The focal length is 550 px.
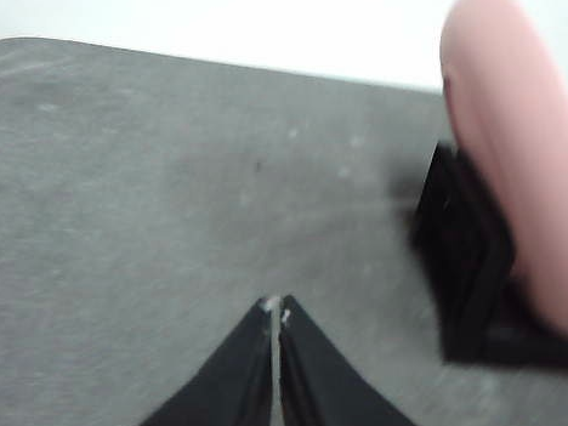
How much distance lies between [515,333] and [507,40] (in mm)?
157

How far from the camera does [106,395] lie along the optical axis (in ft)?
0.866

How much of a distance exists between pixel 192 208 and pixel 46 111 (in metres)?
0.212

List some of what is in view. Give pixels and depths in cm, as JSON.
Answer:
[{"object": "pink plate", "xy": [529, 170], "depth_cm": 23.4}]

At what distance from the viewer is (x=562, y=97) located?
225 mm

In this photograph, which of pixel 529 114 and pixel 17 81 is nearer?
pixel 529 114

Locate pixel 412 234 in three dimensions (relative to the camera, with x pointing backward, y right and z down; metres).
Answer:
(-0.420, 0.097, 0.016)

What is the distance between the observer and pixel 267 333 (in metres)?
0.105

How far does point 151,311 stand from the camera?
0.314 m

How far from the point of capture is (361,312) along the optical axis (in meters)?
0.337

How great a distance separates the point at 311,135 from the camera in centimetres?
55.2

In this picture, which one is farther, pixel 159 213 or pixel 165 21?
pixel 165 21

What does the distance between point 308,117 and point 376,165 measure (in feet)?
0.380

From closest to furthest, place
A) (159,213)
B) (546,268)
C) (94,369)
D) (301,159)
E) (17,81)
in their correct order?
1. (546,268)
2. (94,369)
3. (159,213)
4. (301,159)
5. (17,81)

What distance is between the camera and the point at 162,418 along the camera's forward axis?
79 millimetres

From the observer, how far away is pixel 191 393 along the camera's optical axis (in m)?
0.085

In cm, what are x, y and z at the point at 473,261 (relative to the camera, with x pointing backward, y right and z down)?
(-28.9, 9.8, 2.5)

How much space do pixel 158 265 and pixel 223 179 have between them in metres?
0.124
